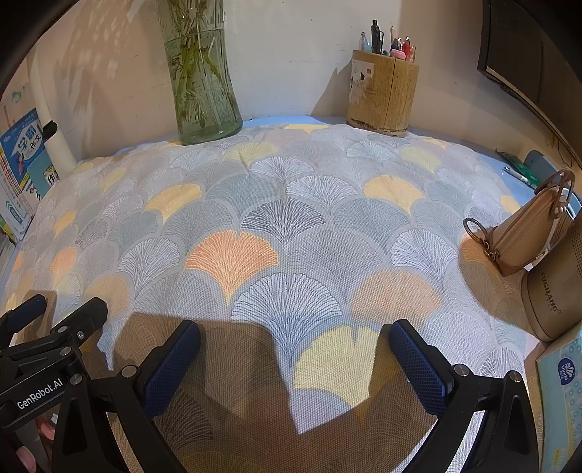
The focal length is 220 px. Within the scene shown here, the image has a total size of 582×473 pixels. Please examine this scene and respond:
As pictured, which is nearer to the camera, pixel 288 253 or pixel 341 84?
pixel 288 253

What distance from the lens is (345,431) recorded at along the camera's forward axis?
0.250ft

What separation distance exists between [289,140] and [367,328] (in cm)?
20.7

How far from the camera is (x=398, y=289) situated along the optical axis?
0.119m

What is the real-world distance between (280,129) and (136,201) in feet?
0.614

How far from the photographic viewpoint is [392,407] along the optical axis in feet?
0.267

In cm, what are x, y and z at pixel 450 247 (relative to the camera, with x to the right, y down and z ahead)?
(11.7, -0.7, 13.7)

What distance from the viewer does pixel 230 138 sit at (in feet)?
0.769

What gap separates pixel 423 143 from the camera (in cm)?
23.5

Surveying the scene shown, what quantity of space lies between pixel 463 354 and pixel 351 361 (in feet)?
0.227

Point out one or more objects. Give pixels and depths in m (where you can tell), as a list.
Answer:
- pen holder [382,93]: 0.205 m
- handbag [524,237]

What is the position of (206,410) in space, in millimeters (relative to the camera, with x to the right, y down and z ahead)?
(-41, 72, 82)

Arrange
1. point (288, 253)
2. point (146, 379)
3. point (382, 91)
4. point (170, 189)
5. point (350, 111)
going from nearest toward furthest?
point (146, 379)
point (288, 253)
point (170, 189)
point (382, 91)
point (350, 111)

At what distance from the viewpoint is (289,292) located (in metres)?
0.119

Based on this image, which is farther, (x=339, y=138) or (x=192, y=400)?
(x=339, y=138)

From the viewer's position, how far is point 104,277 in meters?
0.124

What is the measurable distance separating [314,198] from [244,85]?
0.250 meters

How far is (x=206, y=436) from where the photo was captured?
0.241 ft
